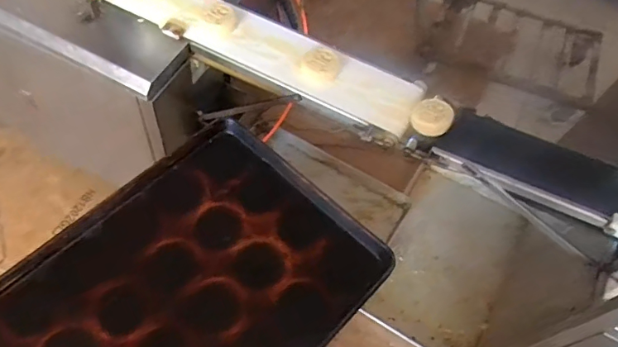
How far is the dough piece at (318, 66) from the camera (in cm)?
91.3
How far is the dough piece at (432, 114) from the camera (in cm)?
87.1
